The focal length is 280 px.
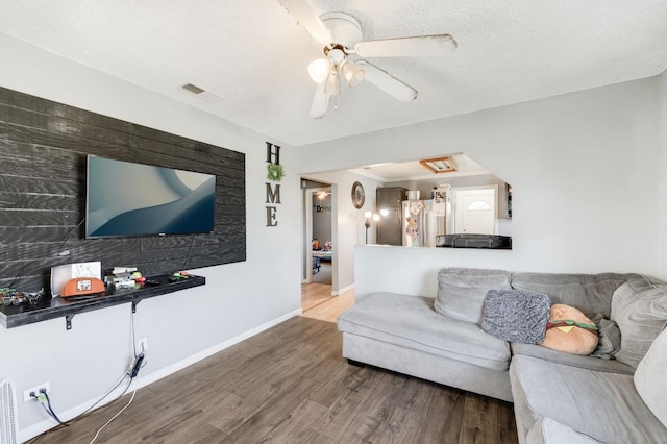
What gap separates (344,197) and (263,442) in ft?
13.3

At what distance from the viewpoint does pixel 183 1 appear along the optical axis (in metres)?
1.41

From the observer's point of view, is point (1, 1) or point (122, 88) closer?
point (1, 1)

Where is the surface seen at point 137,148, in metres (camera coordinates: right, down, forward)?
(-1.58, -0.59, 2.28)

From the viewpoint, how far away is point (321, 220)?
9109mm

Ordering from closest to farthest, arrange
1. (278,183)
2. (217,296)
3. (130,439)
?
(130,439) < (217,296) < (278,183)

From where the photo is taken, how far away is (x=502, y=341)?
2.07m

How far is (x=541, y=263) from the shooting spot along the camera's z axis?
2.57 metres

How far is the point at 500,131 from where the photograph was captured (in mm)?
2707

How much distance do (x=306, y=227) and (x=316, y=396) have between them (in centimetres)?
387

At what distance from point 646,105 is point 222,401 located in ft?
13.0

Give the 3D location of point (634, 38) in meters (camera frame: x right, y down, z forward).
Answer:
(1.81, -1.11, 1.70)

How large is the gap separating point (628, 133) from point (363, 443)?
3.04 m

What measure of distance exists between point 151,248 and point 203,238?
48cm

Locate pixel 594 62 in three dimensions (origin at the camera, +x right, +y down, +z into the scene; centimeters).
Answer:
(182, -111, 197)

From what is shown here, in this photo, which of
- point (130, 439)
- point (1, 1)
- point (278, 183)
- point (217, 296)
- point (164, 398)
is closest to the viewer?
point (1, 1)

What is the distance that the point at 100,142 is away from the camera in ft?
6.83

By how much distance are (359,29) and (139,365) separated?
9.31 ft

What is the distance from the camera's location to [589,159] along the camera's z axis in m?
2.40

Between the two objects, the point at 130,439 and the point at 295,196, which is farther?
the point at 295,196

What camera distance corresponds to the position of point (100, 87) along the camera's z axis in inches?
82.2

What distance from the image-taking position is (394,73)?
83.0 inches

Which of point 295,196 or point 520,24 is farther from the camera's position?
point 295,196
